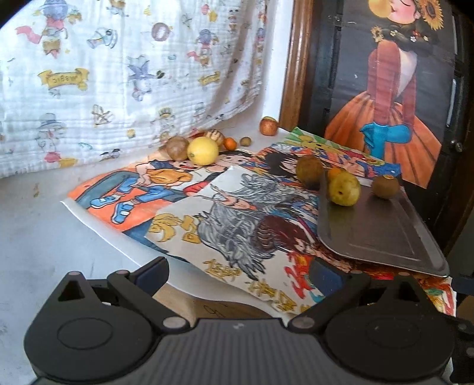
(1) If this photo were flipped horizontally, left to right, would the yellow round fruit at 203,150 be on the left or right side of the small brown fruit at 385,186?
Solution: right
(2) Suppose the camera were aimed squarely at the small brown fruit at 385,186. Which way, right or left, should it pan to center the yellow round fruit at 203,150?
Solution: left
